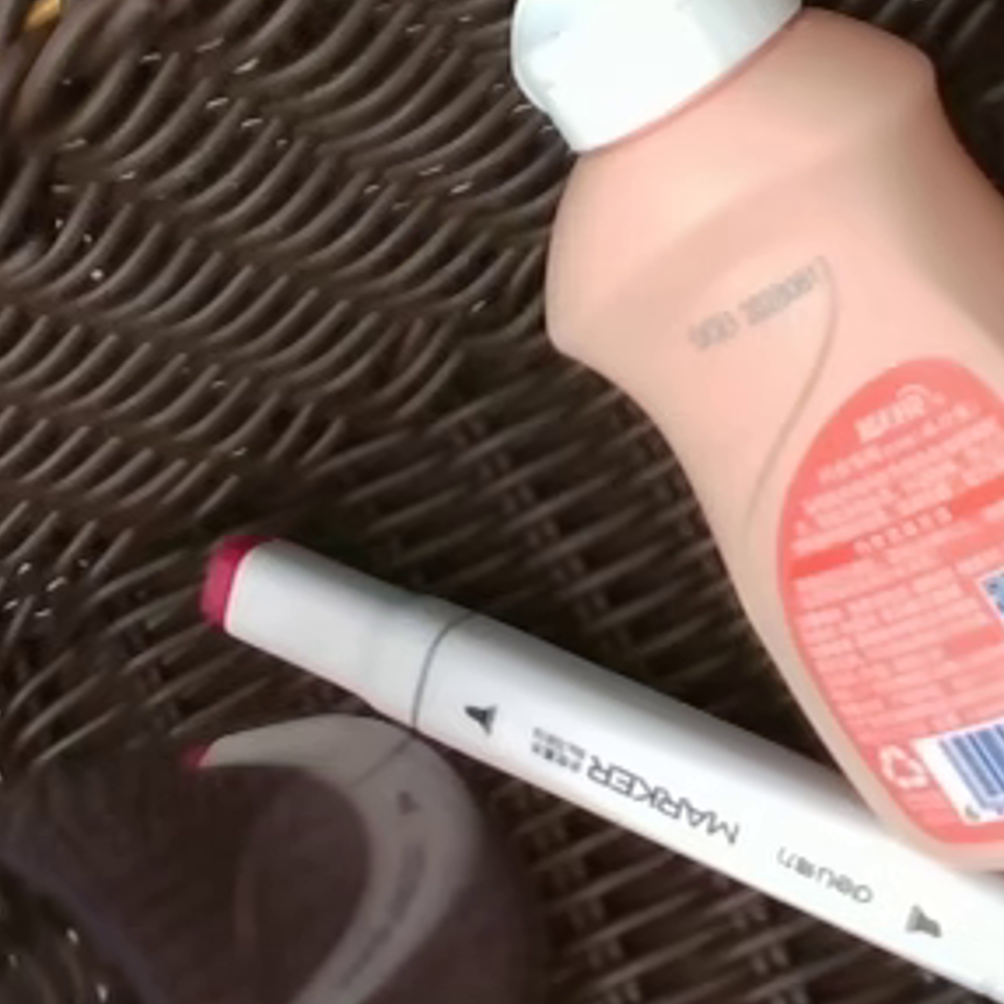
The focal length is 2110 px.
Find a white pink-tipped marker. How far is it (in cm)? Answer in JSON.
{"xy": [736, 823], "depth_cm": 26.6}
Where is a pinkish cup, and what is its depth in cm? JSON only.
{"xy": [285, 932], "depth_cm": 23.3}
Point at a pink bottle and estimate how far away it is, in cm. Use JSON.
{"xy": [914, 474], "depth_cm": 22.1}
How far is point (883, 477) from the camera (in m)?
0.222
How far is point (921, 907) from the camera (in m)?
0.257
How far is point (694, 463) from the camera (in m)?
0.235
